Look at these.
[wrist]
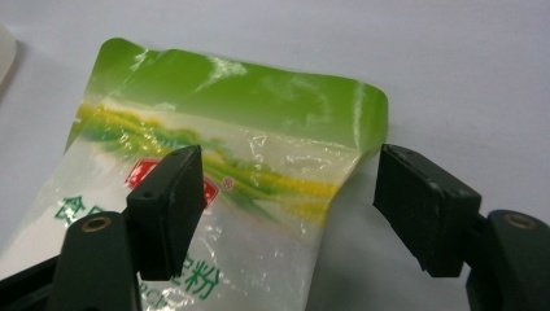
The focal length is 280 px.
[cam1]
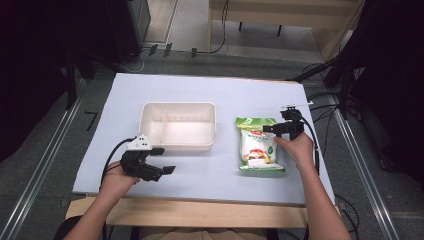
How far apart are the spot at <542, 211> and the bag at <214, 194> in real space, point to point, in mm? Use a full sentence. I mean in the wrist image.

A string stretched from the spot at <542, 211> to the bag at <214, 194> would measure 120 mm.

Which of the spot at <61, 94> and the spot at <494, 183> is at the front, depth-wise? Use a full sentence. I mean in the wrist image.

For the spot at <61, 94> versus the spot at <494, 183>, closer to the camera is the spot at <494, 183>.

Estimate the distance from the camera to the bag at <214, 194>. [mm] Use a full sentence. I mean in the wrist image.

Along the camera's viewing axis, the bag at <214, 194> is 110 mm out.

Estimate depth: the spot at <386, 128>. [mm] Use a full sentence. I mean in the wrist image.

Seen from the camera, the spot at <386, 128> lies at a depth of 121 mm.

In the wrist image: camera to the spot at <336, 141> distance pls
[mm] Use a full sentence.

The distance from the camera to the spot at <336, 141> comes out to 100 mm.

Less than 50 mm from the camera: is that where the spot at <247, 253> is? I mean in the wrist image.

no

